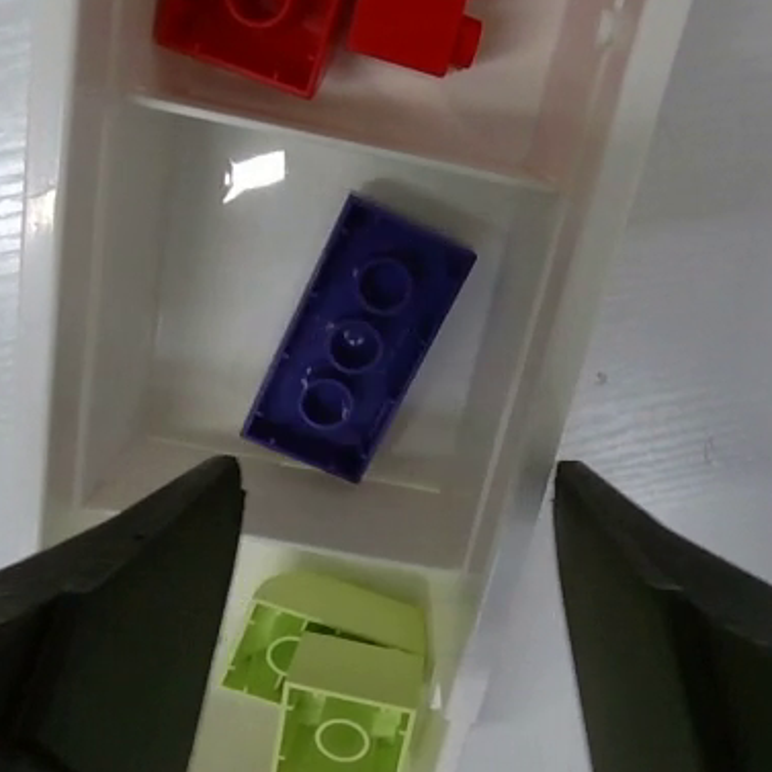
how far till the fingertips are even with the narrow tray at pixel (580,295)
Roughly 2.0 centimetres.
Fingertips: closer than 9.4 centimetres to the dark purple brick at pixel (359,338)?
Yes.
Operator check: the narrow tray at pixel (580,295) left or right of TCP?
Right.
